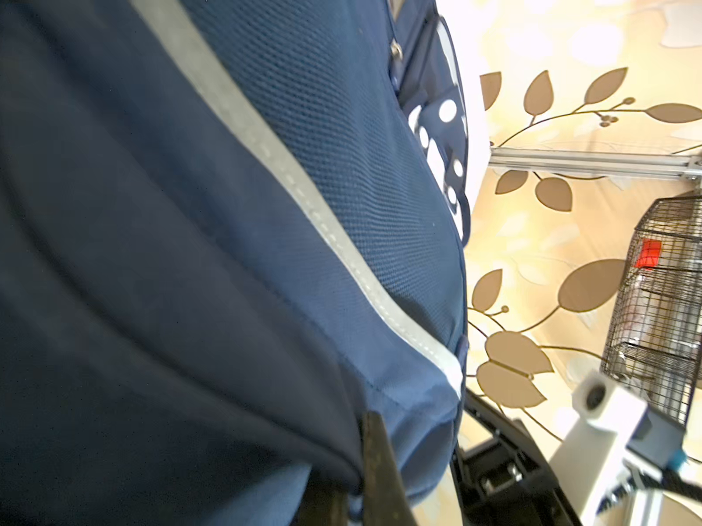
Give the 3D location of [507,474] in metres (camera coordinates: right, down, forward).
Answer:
(0.111, 0.141, 0.208)

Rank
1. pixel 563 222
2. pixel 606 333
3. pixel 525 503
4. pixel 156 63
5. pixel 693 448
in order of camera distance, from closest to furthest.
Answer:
pixel 156 63 → pixel 525 503 → pixel 693 448 → pixel 606 333 → pixel 563 222

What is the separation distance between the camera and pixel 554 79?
532 millimetres

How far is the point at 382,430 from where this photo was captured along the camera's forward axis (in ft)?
0.276

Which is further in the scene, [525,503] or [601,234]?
[601,234]

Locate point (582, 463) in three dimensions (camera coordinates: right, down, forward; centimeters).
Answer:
(16.1, 13.1, 20.3)

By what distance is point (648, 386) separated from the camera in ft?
1.528

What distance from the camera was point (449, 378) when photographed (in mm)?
151

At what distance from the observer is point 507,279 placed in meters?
0.694

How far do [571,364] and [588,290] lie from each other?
149 mm

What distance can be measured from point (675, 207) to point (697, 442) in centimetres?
37.1

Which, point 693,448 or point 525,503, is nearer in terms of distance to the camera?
point 525,503

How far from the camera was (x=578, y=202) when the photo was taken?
2.197 feet

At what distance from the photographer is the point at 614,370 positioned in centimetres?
48.7

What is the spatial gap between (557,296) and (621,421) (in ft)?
1.721

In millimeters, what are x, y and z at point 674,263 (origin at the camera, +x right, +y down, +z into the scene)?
(547, 1, 490)

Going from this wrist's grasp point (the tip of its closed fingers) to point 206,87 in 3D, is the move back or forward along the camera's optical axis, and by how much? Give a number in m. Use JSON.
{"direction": "back", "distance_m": 0.037}

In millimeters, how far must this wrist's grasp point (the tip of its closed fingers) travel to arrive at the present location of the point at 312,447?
24

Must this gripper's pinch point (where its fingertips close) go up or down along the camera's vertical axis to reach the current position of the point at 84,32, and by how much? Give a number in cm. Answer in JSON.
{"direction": "up", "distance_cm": 8.6}

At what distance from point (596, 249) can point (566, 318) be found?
15.7 cm

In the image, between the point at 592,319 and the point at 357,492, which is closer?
the point at 357,492

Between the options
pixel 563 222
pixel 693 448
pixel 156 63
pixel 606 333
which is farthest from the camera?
pixel 563 222

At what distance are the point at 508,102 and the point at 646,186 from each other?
339 mm

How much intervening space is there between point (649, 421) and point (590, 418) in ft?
0.100

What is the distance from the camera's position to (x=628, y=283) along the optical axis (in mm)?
511

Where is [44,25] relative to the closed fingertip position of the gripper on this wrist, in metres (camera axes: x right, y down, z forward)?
(-0.051, -0.086, -0.047)

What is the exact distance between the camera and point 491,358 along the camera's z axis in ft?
2.179
